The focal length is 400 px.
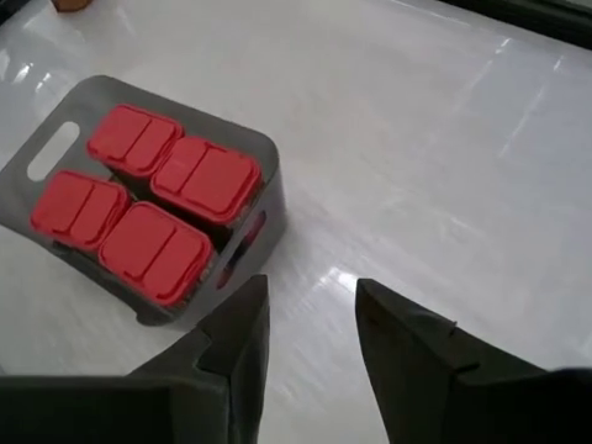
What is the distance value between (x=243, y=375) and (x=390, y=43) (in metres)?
0.390

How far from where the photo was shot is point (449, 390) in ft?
0.201

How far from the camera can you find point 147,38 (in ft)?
1.479

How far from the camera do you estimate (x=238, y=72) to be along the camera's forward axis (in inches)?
15.95

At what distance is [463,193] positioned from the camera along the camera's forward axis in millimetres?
314

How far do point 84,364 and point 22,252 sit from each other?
13.4 centimetres

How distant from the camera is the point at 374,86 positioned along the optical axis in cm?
37.0

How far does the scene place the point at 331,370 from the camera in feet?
0.903

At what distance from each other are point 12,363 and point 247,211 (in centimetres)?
24.5

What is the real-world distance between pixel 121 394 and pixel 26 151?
1.109 feet

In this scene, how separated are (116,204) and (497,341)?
0.266 m

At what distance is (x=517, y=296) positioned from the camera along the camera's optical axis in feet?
0.910

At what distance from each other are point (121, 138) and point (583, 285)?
332 mm

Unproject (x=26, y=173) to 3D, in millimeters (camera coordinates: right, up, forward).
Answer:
(-209, 38, 296)

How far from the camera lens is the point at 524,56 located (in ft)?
1.175

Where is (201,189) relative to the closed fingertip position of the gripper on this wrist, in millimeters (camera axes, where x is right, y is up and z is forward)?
(-64, 39, 136)

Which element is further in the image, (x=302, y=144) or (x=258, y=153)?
(x=302, y=144)

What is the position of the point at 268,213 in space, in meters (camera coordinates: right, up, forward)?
(-0.019, 0.006, 0.276)

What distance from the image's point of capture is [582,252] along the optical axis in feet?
0.930

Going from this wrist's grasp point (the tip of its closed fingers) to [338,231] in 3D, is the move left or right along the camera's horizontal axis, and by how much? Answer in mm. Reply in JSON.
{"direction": "right", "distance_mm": 28}

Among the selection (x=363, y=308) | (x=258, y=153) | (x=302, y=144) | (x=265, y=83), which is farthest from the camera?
(x=265, y=83)

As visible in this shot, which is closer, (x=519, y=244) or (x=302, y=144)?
(x=519, y=244)

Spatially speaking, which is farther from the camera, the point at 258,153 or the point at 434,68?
the point at 434,68

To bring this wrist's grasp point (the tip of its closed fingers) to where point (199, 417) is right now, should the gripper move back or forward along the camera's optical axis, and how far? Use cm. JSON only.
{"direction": "back", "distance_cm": 6.7}

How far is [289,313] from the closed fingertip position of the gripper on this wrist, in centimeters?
19.3

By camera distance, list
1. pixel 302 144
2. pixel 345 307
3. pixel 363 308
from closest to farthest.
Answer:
pixel 363 308
pixel 345 307
pixel 302 144

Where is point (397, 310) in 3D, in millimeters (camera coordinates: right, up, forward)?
(21, -18, 84)
